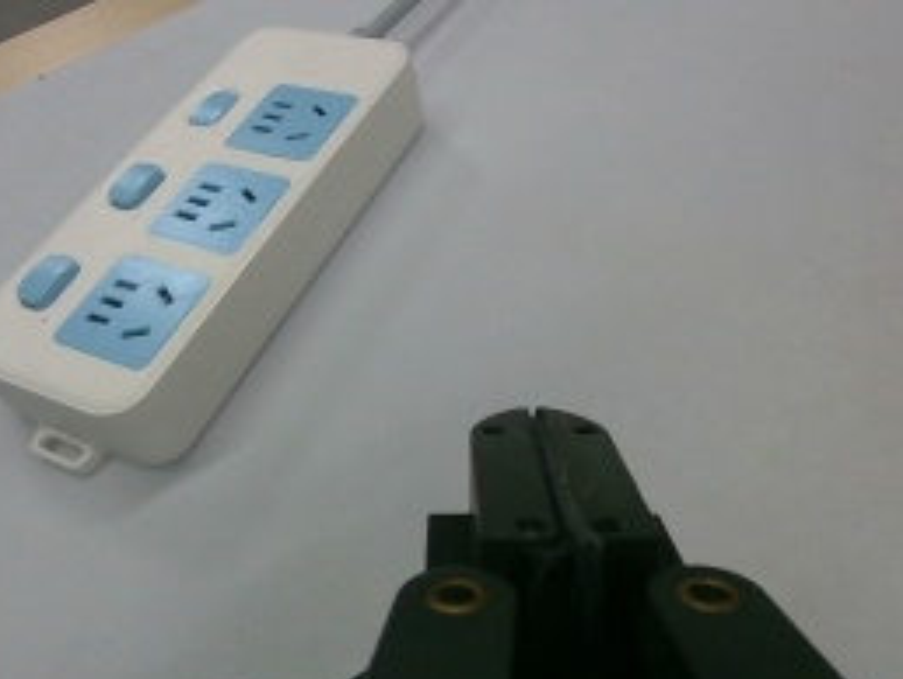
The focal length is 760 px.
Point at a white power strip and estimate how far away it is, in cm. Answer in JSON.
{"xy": [120, 334], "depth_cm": 20.3}
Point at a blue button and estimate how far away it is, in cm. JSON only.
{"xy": [57, 271], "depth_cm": 21.7}
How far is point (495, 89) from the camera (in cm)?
29.5
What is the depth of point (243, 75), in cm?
26.7
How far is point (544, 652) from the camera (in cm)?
8.1
